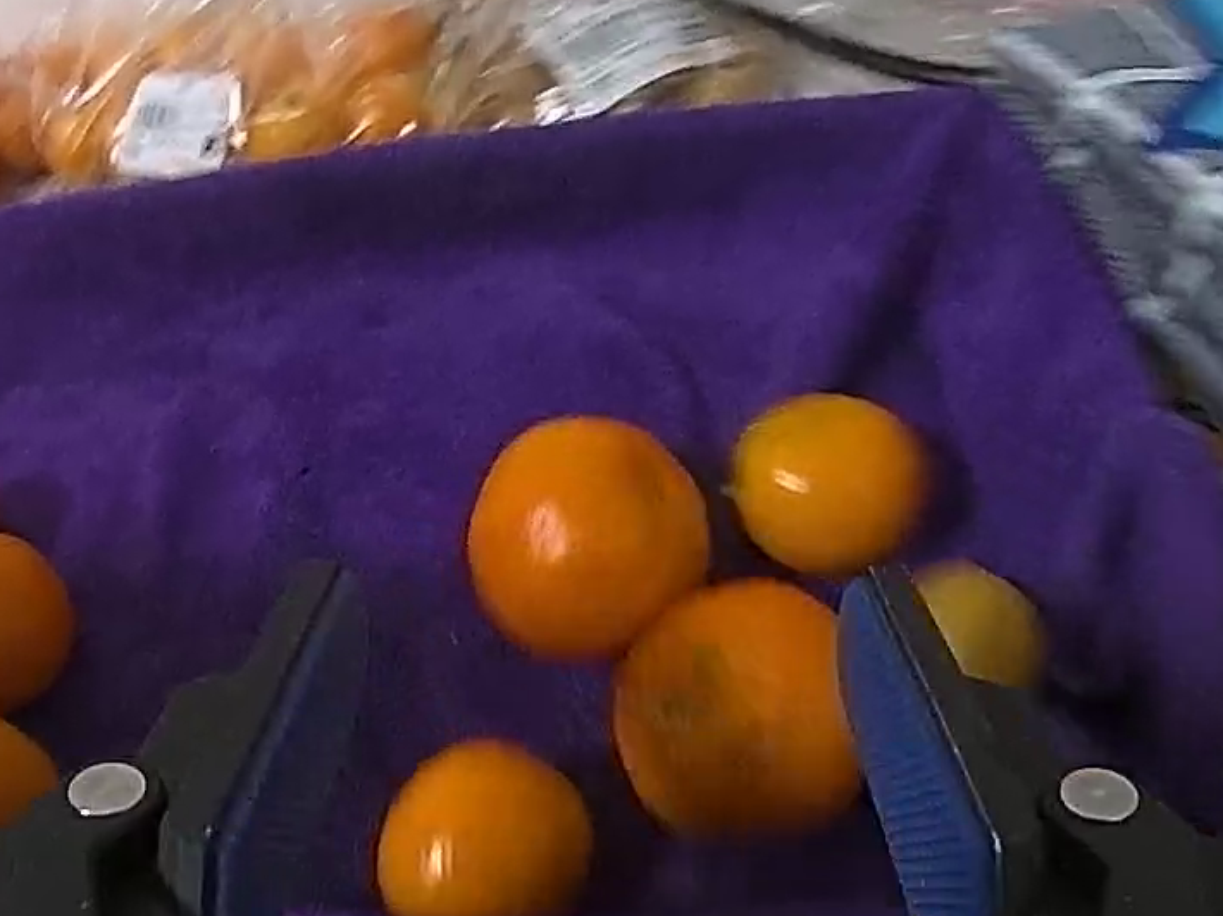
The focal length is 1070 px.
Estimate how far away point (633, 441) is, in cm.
17.7
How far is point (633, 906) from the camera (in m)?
0.149
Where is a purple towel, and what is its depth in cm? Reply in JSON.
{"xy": [214, 383], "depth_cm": 26.6}
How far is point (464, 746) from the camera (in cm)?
15.2
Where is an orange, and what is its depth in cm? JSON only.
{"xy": [586, 531], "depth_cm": 16.5}
